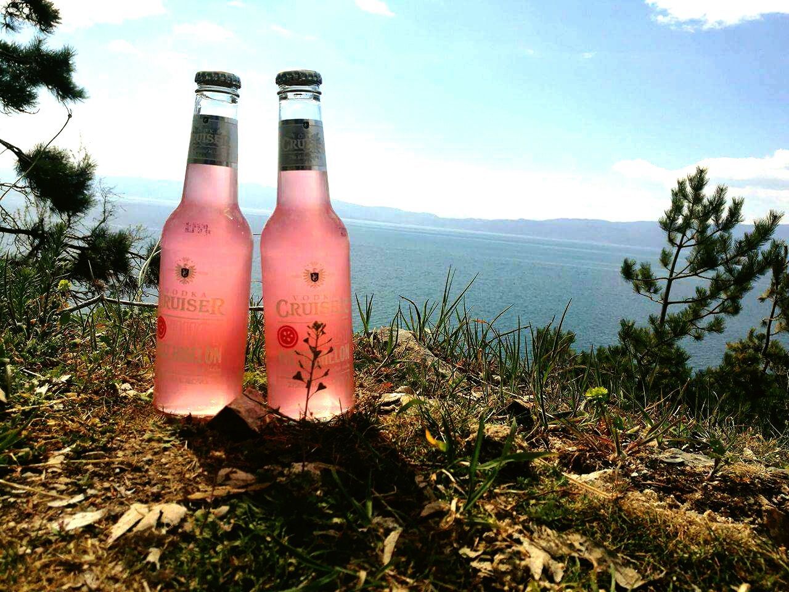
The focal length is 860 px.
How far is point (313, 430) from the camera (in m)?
0.545
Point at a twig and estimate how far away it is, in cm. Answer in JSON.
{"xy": [126, 303], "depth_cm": 76.1}
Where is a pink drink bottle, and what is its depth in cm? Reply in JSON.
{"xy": [306, 267], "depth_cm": 55.3}
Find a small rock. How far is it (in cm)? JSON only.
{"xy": [242, 416], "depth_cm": 53.4}
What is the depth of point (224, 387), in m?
0.578
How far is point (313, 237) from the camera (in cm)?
55.8
